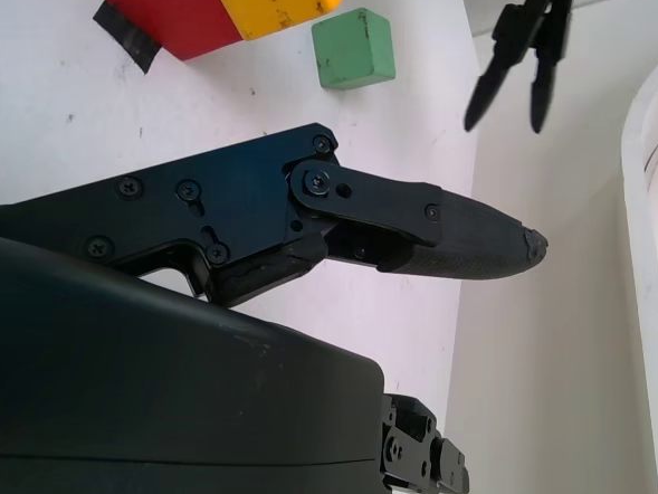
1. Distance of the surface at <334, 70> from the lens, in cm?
34.9
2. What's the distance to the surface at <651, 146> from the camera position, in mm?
1040
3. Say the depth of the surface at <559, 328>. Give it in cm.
83.3
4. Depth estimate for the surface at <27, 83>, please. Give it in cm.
17.2
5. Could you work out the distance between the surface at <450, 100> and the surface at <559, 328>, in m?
0.485
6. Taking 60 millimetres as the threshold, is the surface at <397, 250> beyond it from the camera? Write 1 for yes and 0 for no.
1
